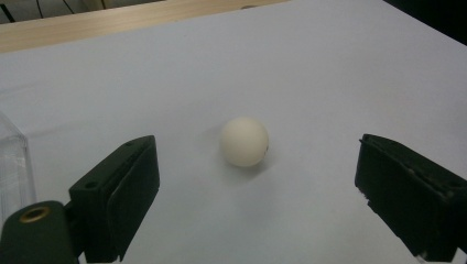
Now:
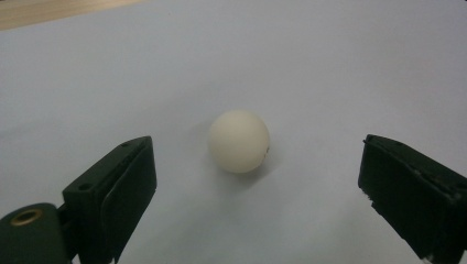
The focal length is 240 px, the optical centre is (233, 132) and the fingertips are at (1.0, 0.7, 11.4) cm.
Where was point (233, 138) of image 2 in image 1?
[239, 138]
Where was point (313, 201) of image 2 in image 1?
[309, 194]
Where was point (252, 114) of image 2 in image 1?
[254, 120]
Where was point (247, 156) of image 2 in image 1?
[250, 152]
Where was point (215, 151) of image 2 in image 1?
[224, 149]
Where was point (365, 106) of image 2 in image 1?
[354, 116]
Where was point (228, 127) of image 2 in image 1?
[235, 129]
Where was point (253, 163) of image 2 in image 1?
[255, 158]
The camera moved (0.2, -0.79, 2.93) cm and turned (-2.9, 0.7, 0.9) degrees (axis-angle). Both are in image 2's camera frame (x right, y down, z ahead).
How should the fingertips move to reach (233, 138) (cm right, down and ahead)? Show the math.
Same point in image 1: (239, 138)
Lens distortion: small
With the camera's turn undone = (239, 138) rotated by (2.9, -0.7, -0.9) degrees = (236, 126)
Parallax in y = 126 - 138 = -12 px
Pixels from centre = 126 - 132 = -6 px
Depth = (focal length * move down - pixels from centre * move ahead) / parallax = (240 * (-0.79) - (-6) * 2.93) / (-12) = (-189.6 - (-17.58)) / (-12) = -172.02 / (-12) = 14.3 cm
Right of the camera = (x - centre x) * depth / focal length = (233 - 233) * 14.3 / 240 = 0.0 cm
Down from the camera = (y - centre y) * depth / focal length = (138 - 132) * 14.3 / 240 = 0.4 cm
From the fingertips = (right, down, depth) - fingertips = (0.0, 0.4, 14.3) - (1.0, 0.7, 11.4) = (-1.0, -0.3, 2.9) cm
Is that point where the fingertips would close? no
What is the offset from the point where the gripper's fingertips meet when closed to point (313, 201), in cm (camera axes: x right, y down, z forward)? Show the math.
Same point in image 1: (309, 194)
Lens distortion: small
With the camera's turn undone = (309, 194) rotated by (2.9, -0.7, -0.9) degrees = (306, 180)
Parallax in y = 180 - 201 = -21 px
Pixels from centre = 180 - 132 = 48 px
Depth = (focal length * move down - pixels from centre * move ahead) / parallax = (240 * (-0.79) - 48 * 2.93) / (-21) = (-189.6 - 140.64) / (-21) = -330.24 / (-21) = 15.7 cm
Right of the camera = (x - centre x) * depth / focal length = (313 - 233) * 15.7 / 240 = 5.2 cm
Down from the camera = (y - centre y) * depth / focal length = (201 - 132) * 15.7 / 240 = 4.5 cm
From the fingertips = (right, down, depth) - fingertips = (5.2, 4.5, 15.7) - (1.0, 0.7, 11.4) = (4.2, 3.8, 4.3) cm
Is that point where the fingertips would close? no
